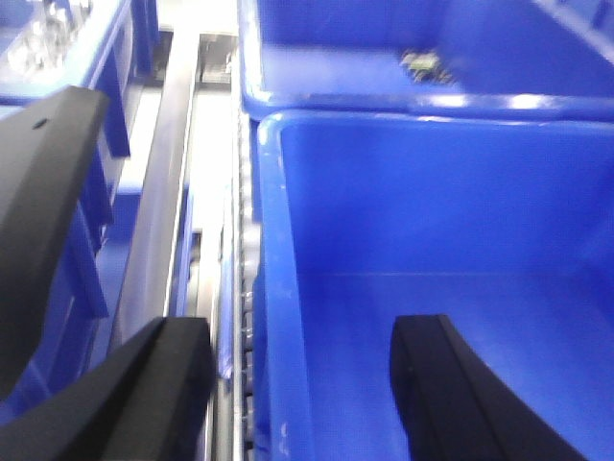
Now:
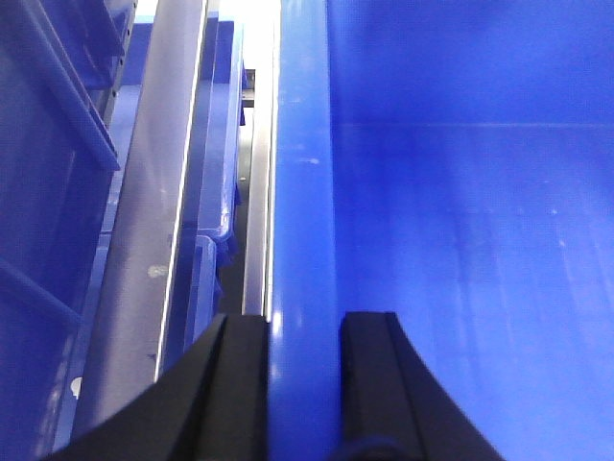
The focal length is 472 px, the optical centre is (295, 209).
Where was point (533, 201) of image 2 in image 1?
hidden
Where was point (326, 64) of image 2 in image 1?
[290, 227]
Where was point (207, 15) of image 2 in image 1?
[182, 188]
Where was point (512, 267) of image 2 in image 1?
hidden
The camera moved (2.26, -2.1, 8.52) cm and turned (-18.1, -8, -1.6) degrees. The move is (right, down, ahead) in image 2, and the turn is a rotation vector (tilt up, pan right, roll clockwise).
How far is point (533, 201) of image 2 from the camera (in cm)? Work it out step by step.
Same point in image 1: hidden, so can't triangulate
Estimated depth ≈ 30.2 cm
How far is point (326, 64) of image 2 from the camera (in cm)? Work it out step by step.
Same point in image 1: (290, 227)
Lens distortion: small
Without the rotation = (290, 227) rotated by (18.1, 8, 1.6) degrees = (360, 74)
Shift in x = 360 - 326 = 34 px
Pixels from centre = 360 - 295 = 65 px
Depth = (focal length · move right - pixels from centre · move ahead) / shift = (472 · 2.26 - 65 · 8.52) / 34 = (1066.72 - 553.8) / 34 = 512.92 / 34 = 15.1 cm
